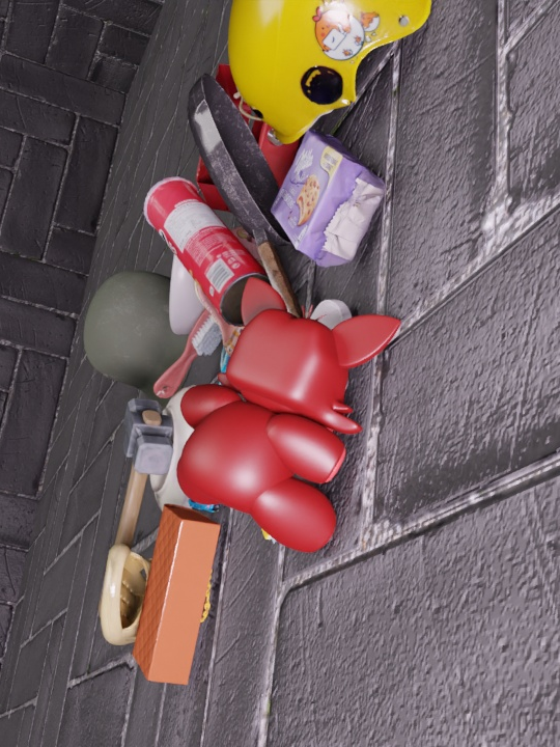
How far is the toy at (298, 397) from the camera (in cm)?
78.1
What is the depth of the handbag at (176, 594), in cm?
104.7
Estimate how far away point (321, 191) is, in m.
0.881
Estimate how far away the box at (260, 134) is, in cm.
119.1
